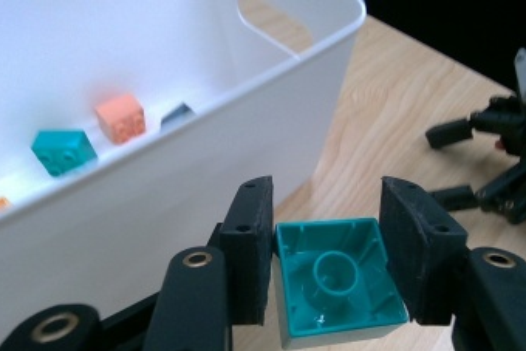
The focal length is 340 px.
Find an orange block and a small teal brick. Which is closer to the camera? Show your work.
Orange block: pixel (119, 112), depth ~ 27.3 cm
Small teal brick: pixel (62, 149), depth ~ 24.3 cm
Comparison: 24.3 < 27.3
Answer: small teal brick
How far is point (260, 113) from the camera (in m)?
0.15
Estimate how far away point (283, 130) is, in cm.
18.5
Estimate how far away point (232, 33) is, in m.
0.29
